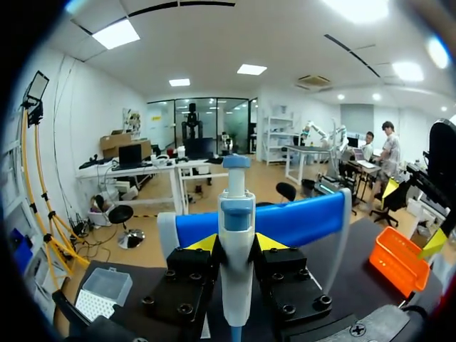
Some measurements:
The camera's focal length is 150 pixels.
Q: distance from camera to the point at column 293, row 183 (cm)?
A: Close to 315.7 cm.
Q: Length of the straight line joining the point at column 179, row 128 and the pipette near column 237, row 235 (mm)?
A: roughly 5856 mm
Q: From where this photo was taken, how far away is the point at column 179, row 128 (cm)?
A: About 521.6 cm from the camera.
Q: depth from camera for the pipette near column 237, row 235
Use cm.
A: 9.0 cm from the camera.
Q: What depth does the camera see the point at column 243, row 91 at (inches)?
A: Somewhere near 205.3 in.
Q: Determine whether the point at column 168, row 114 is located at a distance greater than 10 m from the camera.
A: no
